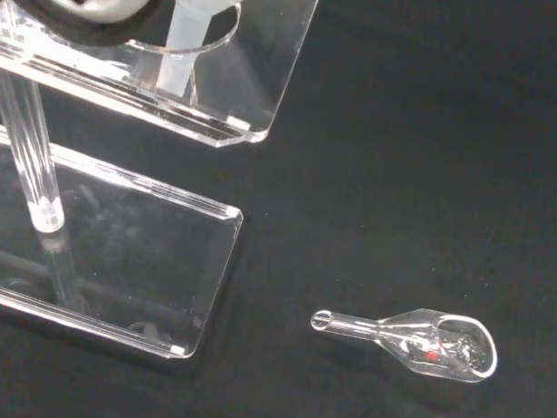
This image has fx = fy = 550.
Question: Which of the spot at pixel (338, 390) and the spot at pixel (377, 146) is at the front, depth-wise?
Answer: the spot at pixel (338, 390)

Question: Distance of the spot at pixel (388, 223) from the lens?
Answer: ~36.2 centimetres

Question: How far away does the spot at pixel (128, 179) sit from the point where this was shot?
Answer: ~33.5 centimetres

